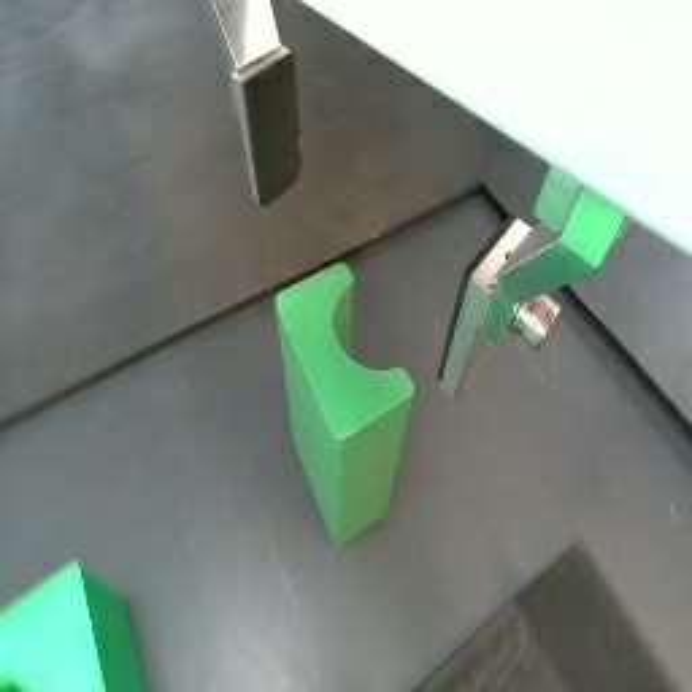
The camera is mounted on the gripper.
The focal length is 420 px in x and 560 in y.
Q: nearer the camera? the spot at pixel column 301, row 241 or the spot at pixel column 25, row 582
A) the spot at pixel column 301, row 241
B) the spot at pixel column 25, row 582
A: B) the spot at pixel column 25, row 582
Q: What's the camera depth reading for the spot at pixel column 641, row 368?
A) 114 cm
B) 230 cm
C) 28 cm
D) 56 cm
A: C) 28 cm
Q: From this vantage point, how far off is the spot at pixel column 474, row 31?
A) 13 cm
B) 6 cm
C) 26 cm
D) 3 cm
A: B) 6 cm
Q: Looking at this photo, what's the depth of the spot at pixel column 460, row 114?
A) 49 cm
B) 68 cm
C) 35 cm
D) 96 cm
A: C) 35 cm
